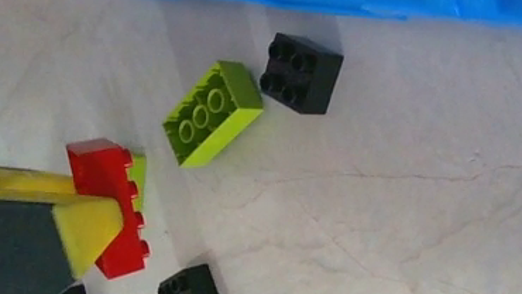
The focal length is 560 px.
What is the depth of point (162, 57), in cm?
36.5
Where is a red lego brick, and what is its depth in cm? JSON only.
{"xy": [100, 163], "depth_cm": 26.3}
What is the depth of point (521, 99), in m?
0.226
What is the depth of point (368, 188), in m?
0.278
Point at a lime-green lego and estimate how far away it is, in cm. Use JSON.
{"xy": [223, 103], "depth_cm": 30.3}
